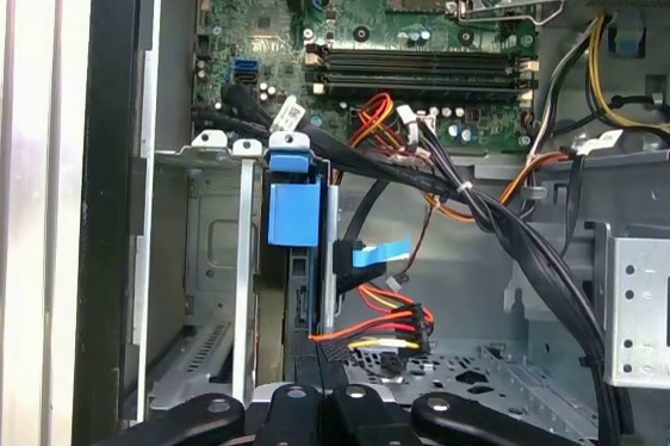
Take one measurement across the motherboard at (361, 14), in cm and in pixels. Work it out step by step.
Actual span ≈ 24.1 cm
Edges: (198, 7), (533, 22)
Apparent span = √((533 - 198)² + (22 - 7)²) = 335 px
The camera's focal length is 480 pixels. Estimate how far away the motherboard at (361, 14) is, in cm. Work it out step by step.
Depth = focal length · actual span / apparent span = 480 · 24.1 / 335 = 34.5 cm
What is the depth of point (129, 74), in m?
0.189
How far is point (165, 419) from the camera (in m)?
0.102
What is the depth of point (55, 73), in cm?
37.3
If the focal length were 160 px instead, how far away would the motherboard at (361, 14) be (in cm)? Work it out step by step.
Depth = focal length · actual span / apparent span = 160 · 24.1 / 335 = 11.5 cm
